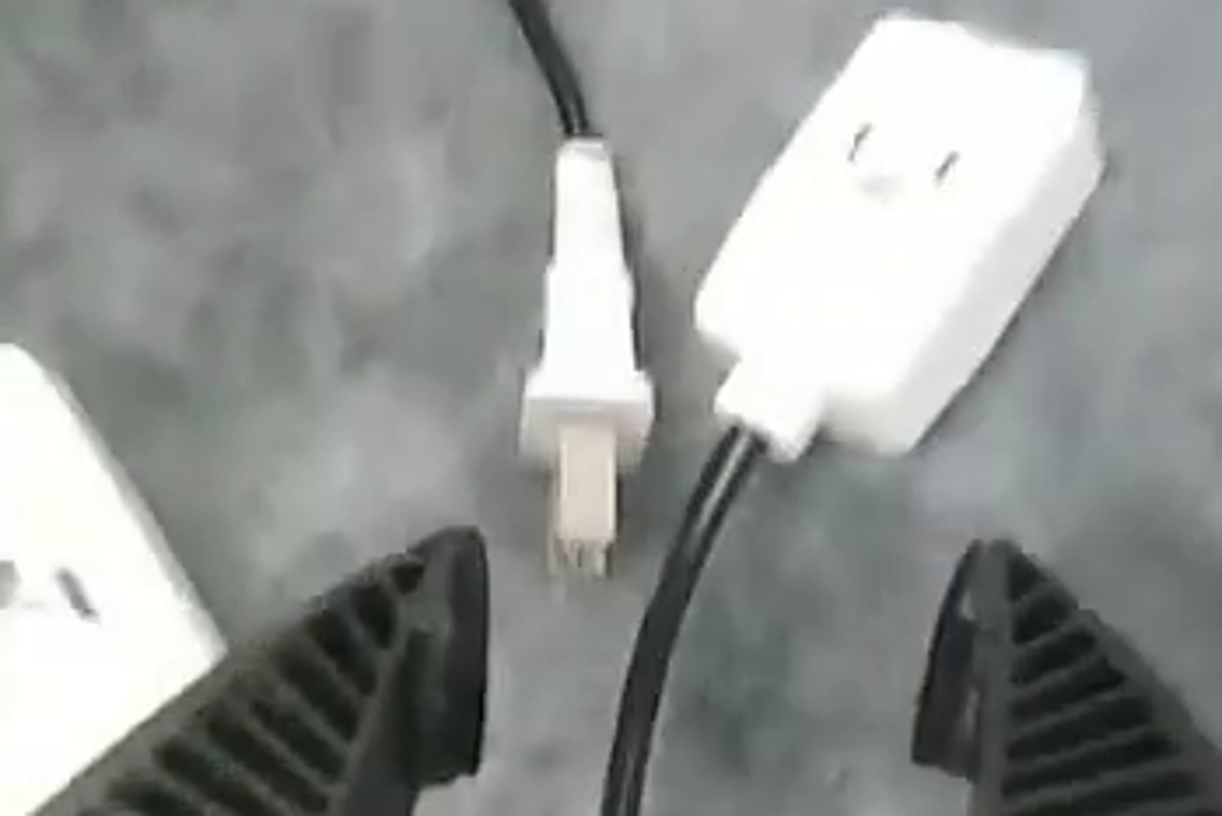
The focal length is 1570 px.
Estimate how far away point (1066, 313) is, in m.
0.205
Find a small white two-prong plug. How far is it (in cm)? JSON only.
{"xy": [586, 408], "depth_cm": 17.7}
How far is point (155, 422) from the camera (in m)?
0.186
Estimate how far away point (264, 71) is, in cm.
20.0
